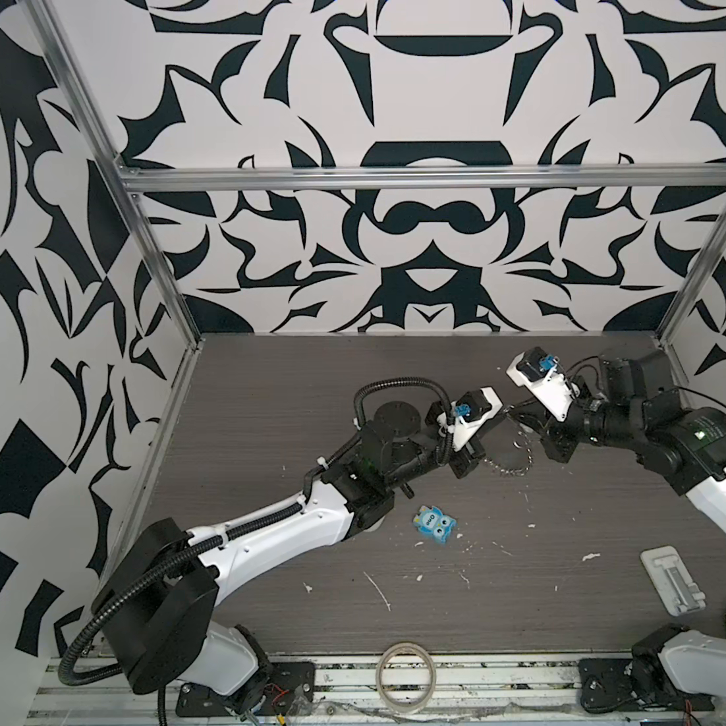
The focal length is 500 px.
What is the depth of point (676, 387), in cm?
53.1
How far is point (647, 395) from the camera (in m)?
0.52
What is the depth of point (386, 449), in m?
0.57
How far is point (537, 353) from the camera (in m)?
0.59
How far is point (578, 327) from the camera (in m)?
1.27
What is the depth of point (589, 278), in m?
1.15
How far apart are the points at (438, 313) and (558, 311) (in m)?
0.29
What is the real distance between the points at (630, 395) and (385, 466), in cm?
28.8
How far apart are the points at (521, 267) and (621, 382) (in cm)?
64.2
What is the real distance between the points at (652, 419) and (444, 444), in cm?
25.2
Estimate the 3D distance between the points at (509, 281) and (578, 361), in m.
0.60
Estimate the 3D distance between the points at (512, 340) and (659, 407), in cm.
74.2
